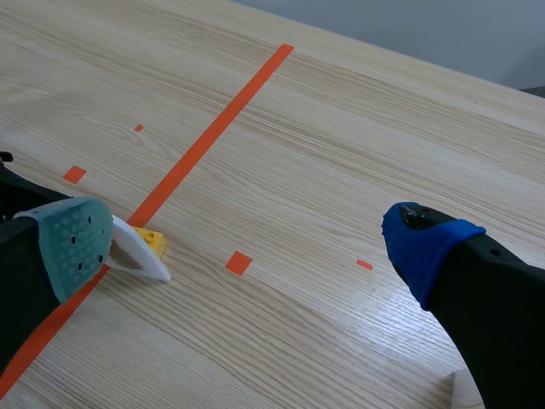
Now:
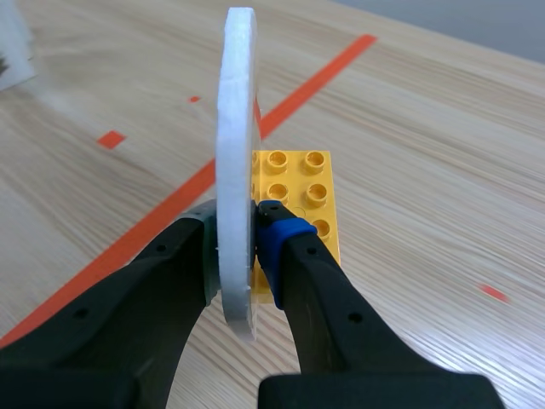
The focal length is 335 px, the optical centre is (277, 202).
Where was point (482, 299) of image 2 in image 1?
[355, 270]
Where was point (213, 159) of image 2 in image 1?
[159, 183]
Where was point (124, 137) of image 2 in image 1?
[85, 171]
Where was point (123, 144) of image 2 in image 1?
[84, 177]
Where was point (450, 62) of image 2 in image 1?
[354, 67]
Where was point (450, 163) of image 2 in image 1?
[343, 165]
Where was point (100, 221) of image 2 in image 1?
hidden
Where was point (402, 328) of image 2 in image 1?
[299, 297]
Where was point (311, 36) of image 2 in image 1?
[236, 51]
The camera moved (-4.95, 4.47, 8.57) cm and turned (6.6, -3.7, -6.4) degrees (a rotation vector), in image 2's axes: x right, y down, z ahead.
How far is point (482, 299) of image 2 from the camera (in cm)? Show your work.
Match in image 1: (355, 270)
Lens distortion: small
Corrected for the turn = (355, 270) rotated by (-6.6, 3.7, 6.4) degrees = (370, 323)
Parallax in x = 370 - 482 = -112 px
Pixels from centre = 370 - 277 = 93 px
Depth = (focal length * move right - pixels from centre * move ahead) / parallax = (335 * (-4.95) - 93 * 8.57) / (-112) = (-1658.25 - 797.01) / (-112) = -2455.26 / (-112) = 21.9 cm
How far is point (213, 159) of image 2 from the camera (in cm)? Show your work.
Match in image 1: (159, 183)
Lens distortion: small
Corrected for the turn = (159, 183) rotated by (-6.6, 3.7, 6.4) degrees = (184, 210)
Parallax in y = 210 - 159 = 51 px
Pixels from centre = 210 - 202 = 8 px
Depth = (focal length * move down - pixels from centre * move ahead) / parallax = (335 * 4.47 - 8 * 8.57) / 51 = (1497.45 - 68.56) / 51 = 1428.89 / 51 = 28.0 cm
